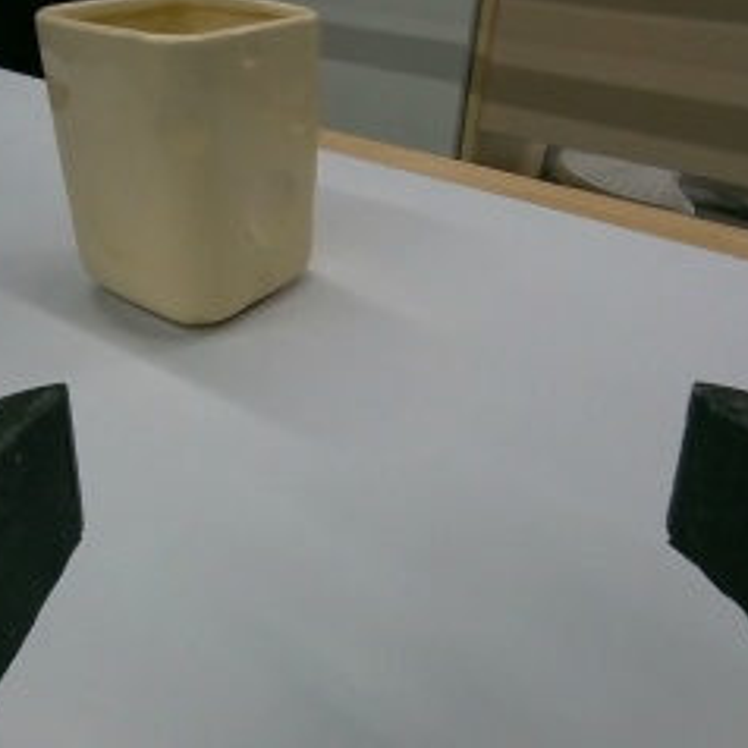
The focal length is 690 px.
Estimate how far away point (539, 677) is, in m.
0.160
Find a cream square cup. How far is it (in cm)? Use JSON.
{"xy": [180, 70], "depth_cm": 21.0}
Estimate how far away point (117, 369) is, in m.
0.254
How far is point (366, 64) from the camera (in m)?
1.494
